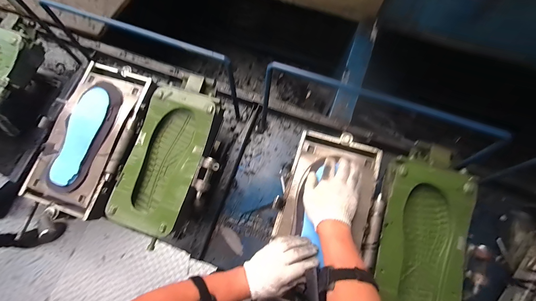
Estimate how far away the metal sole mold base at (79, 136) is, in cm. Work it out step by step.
Endpoints: (126, 67), (62, 212)
Physical size ≈ 40.0 cm
Size in pixels = √((126 − 62)² + (212 − 67)²) = 158 px
Focal length ≈ 230 px
Distance from the camera = focal length × physical size ÷ size in pixels = 230 × 40.0 ÷ 158 = 58.2 cm
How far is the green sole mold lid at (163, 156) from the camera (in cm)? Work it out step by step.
Endpoints: (200, 76), (136, 230)
Physical size ≈ 40.4 cm
Size in pixels = √((200 − 136)² + (230 − 76)²) = 167 px
Distance from the camera = focal length × physical size ÷ size in pixels = 230 × 40.4 ÷ 167 = 55.6 cm
